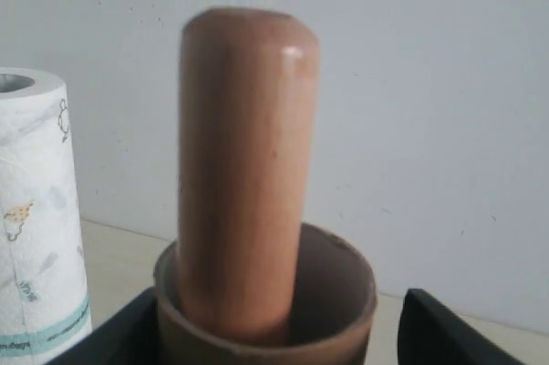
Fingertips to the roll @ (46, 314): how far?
10.5 inches.
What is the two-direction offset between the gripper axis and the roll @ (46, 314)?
Left by 6.7 inches, then down by 4.6 inches.
